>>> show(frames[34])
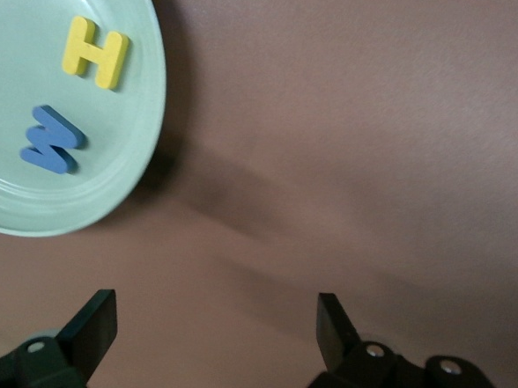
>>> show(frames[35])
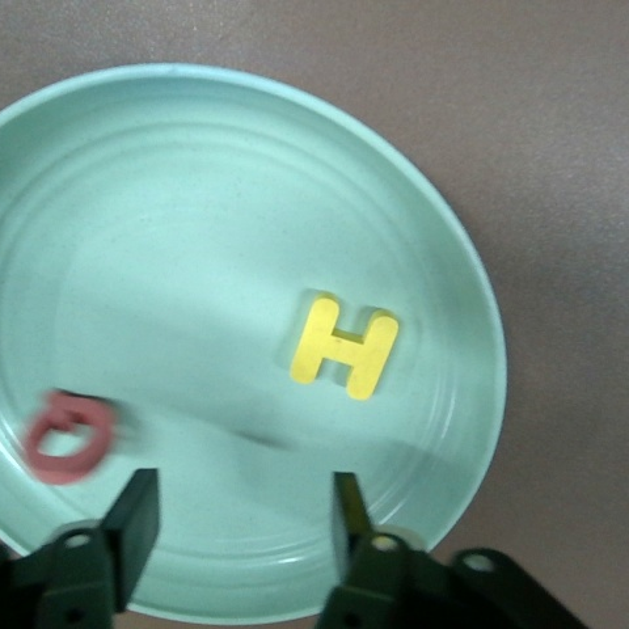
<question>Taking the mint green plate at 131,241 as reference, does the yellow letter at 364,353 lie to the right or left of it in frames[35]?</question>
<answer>Right</answer>
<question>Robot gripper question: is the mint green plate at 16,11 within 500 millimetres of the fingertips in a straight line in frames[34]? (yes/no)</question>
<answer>Yes</answer>
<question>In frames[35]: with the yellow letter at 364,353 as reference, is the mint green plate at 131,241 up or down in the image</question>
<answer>Up</answer>
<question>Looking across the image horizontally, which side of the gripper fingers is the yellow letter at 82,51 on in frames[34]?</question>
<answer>Left</answer>
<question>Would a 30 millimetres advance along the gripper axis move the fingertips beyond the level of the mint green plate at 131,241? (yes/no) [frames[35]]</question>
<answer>Yes</answer>
